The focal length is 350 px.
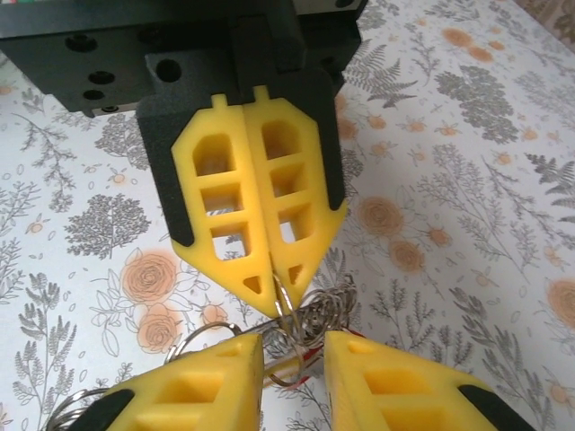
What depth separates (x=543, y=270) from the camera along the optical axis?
299 millimetres

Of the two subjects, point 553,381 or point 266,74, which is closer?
point 266,74

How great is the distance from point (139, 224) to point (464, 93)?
0.384 m

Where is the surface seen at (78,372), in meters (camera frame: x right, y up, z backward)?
(-0.137, -0.101, -0.224)

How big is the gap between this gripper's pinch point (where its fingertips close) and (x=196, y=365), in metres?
0.029

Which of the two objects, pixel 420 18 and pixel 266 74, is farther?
pixel 420 18

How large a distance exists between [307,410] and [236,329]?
7.0 cm

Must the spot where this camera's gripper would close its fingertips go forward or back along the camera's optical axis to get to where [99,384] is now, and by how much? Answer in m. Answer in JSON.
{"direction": "forward", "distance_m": 0.129}

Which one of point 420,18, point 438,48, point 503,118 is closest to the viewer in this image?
point 503,118

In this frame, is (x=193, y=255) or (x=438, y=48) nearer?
(x=193, y=255)

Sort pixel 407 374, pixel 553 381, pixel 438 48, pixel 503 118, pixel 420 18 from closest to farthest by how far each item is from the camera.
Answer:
1. pixel 407 374
2. pixel 553 381
3. pixel 503 118
4. pixel 438 48
5. pixel 420 18

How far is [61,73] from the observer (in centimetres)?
9.1

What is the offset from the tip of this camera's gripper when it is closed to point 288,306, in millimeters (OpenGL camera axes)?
(-2, 8, -11)

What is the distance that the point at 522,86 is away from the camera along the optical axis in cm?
43.2

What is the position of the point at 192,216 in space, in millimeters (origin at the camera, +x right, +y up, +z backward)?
(-26, 0, -93)

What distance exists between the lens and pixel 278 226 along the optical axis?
10.1cm

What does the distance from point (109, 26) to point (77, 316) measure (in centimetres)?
22.3

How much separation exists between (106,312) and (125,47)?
0.211m

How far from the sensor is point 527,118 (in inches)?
15.78

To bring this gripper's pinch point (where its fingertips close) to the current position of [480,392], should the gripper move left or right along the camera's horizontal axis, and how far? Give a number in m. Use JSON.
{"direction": "right", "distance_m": 0.032}

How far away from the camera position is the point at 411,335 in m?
0.259

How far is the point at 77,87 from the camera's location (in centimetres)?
9.9

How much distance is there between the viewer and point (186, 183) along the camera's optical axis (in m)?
0.092

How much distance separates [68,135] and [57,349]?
194 mm

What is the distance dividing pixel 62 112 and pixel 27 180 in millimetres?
81

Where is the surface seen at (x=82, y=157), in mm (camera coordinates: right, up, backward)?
(-185, 51, -310)

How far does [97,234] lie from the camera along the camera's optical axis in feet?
0.899
